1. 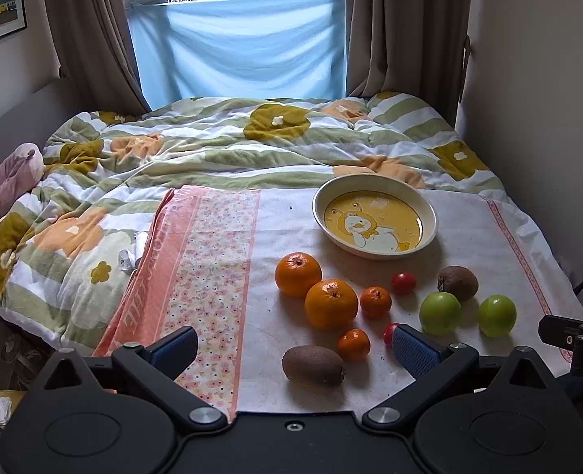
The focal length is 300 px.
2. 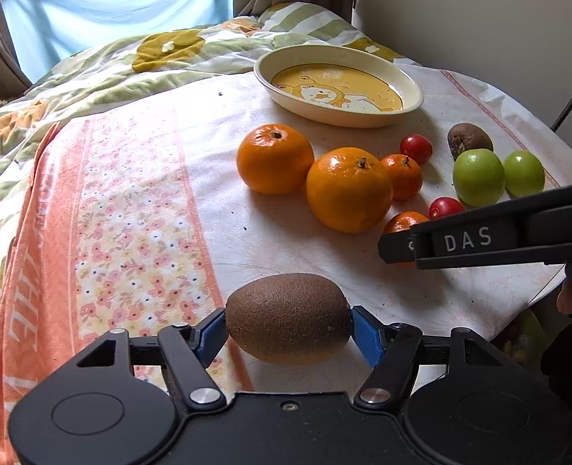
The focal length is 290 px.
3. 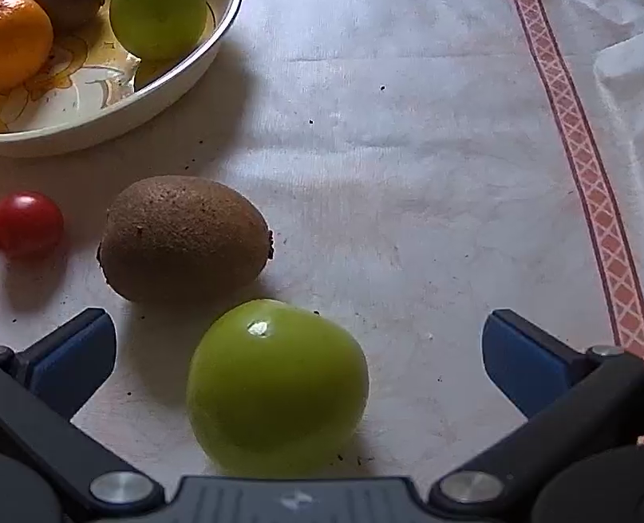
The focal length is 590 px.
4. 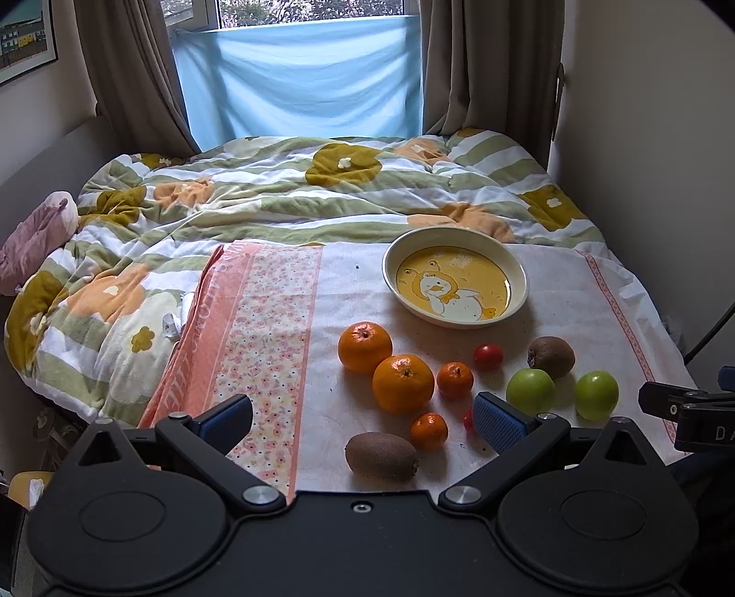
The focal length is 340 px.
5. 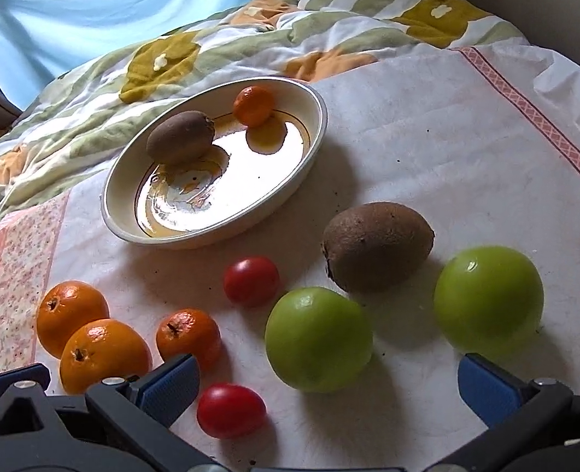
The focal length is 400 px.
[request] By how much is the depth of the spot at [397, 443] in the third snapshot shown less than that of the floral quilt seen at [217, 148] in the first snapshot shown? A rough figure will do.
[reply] 0.86 metres
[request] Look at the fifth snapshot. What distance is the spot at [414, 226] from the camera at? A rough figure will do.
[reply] 0.21 metres
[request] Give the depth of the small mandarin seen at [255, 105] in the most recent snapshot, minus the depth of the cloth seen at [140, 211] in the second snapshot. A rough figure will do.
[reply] 0.13 metres
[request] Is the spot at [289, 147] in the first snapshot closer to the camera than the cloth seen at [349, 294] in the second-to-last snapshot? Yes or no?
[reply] no
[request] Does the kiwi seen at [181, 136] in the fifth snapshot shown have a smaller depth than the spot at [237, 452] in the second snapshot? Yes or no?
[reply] no
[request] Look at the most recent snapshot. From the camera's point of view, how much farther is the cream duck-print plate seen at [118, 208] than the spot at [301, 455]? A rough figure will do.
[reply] 0.14 metres
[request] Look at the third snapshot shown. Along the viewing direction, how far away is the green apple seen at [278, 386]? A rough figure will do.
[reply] 0.16 metres
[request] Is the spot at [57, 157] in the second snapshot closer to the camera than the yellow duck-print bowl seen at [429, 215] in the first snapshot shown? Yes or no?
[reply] yes
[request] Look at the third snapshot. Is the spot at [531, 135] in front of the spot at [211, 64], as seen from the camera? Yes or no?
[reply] yes
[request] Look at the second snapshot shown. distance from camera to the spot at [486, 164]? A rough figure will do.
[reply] 0.20 metres
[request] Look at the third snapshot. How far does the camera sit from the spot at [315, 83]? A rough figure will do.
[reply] 0.30 metres
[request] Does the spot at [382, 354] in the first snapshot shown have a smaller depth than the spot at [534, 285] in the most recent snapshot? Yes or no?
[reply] no
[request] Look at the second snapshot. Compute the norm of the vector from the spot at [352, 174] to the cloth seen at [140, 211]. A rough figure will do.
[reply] 0.16 metres
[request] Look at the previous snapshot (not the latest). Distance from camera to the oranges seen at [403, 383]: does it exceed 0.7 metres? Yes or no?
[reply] no
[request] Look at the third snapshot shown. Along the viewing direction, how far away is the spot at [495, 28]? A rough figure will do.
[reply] 0.31 metres
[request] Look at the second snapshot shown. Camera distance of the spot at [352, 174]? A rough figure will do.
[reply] 0.17 metres
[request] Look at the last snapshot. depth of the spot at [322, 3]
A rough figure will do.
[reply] 1.01 metres
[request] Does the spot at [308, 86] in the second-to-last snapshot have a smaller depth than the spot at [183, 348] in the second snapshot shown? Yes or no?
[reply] no
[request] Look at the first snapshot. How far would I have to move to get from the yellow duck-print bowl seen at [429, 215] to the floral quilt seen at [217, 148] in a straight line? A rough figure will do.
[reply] 0.83 metres
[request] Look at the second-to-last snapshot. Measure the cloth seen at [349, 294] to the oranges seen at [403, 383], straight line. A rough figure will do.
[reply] 0.18 metres
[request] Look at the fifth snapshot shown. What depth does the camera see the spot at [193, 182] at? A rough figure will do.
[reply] 0.34 metres
